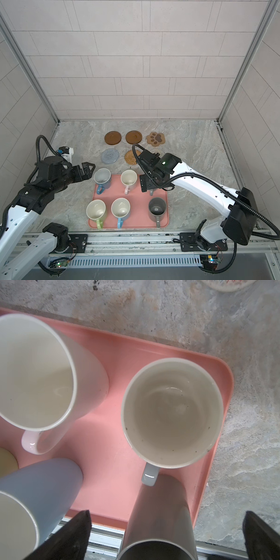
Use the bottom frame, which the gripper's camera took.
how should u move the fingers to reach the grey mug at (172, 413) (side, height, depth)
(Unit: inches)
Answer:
The grey mug at (172, 413) is 0.6 inches right, 0.4 inches up and 5.7 inches forward.
